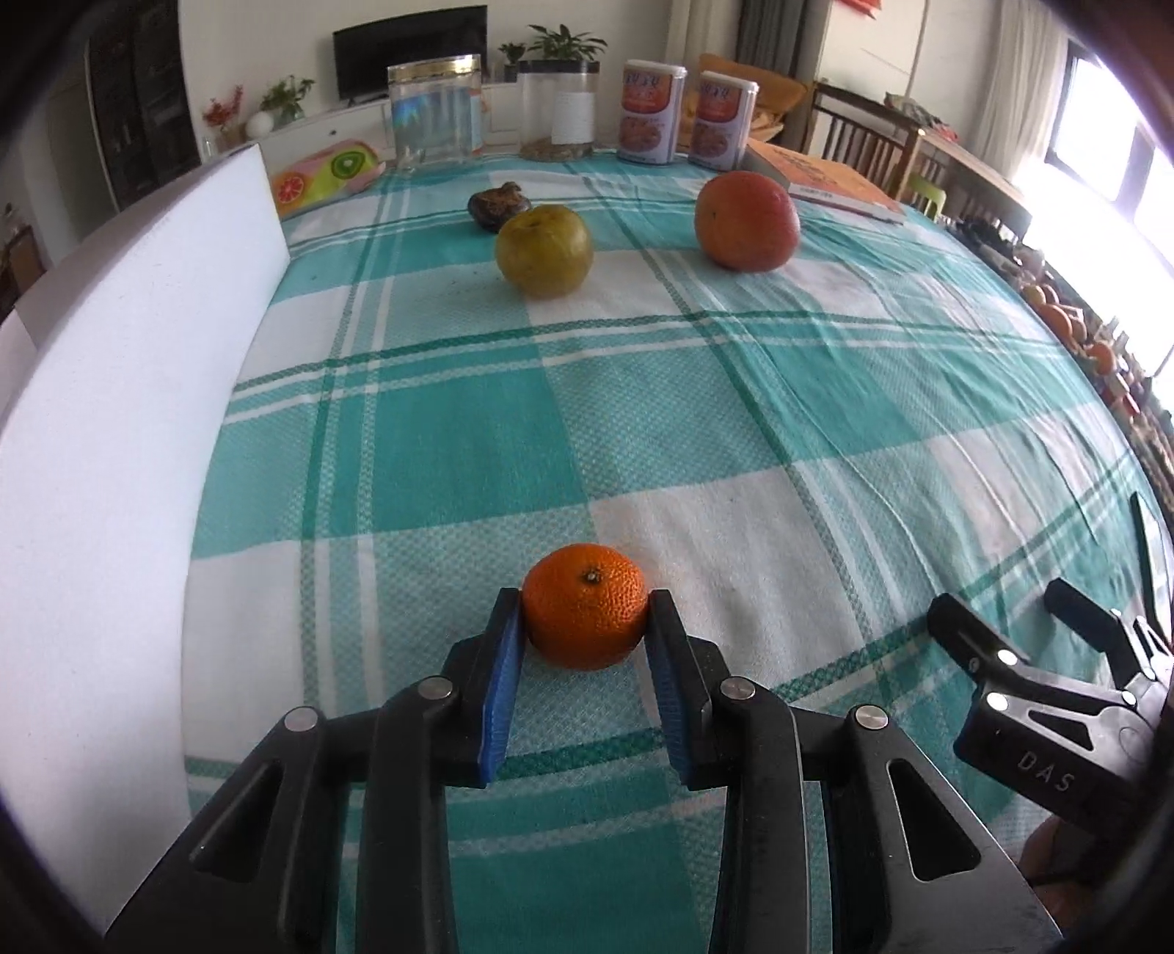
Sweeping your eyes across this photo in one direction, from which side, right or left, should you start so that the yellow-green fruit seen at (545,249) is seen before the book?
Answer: left
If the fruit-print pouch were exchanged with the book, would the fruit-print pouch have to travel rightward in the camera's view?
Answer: yes
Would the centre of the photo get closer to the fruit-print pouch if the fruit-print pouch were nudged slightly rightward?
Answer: yes
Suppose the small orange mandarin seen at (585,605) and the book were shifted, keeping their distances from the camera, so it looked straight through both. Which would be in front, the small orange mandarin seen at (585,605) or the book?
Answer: the small orange mandarin
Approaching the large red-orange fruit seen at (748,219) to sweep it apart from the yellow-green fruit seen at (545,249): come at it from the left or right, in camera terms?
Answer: left
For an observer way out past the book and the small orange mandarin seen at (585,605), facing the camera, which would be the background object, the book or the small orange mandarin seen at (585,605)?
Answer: the small orange mandarin
